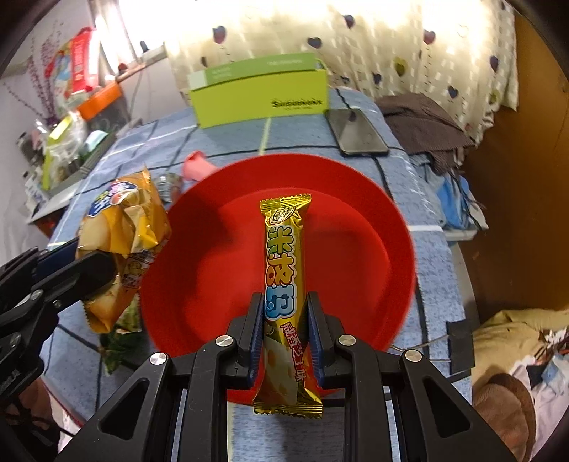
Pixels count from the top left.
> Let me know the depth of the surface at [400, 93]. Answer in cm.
About 55 centimetres from the camera.
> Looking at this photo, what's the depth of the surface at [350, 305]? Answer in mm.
The surface at [350, 305] sits about 168 millimetres away.
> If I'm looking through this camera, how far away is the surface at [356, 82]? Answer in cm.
The depth is 56 centimetres.
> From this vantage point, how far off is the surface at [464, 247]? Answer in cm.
83 centimetres, roughly.
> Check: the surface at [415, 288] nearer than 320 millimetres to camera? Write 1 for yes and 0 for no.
1
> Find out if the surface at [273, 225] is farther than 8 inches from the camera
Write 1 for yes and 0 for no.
0
